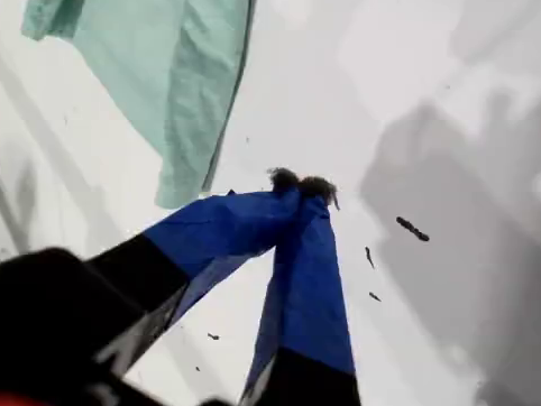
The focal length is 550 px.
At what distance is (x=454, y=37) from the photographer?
19.3cm

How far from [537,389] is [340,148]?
117 mm

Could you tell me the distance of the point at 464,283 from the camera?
19.7cm

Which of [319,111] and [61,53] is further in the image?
[61,53]

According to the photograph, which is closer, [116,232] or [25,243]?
[116,232]

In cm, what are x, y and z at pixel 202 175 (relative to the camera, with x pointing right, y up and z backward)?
(-3.7, 1.5, -30.4)

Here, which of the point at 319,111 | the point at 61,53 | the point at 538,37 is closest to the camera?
the point at 538,37

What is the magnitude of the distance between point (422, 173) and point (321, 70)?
0.066m

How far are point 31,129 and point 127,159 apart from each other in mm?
194

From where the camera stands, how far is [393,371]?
22.4 centimetres

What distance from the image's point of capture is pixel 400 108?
211mm

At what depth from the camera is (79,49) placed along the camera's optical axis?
1.373ft

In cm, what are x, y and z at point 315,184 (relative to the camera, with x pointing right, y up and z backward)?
(2.0, 0.8, -24.6)

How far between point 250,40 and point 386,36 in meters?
0.080

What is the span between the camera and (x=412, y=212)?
0.210 meters

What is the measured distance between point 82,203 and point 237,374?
226 millimetres

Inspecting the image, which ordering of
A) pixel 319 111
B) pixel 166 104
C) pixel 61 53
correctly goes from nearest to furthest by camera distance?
pixel 319 111
pixel 166 104
pixel 61 53

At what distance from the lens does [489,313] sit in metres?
0.191

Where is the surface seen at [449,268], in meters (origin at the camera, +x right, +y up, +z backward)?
(0.066, -0.024, -0.201)

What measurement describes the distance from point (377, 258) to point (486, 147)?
0.063 m

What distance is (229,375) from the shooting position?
1.025 ft

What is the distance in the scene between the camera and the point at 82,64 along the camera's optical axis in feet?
1.380
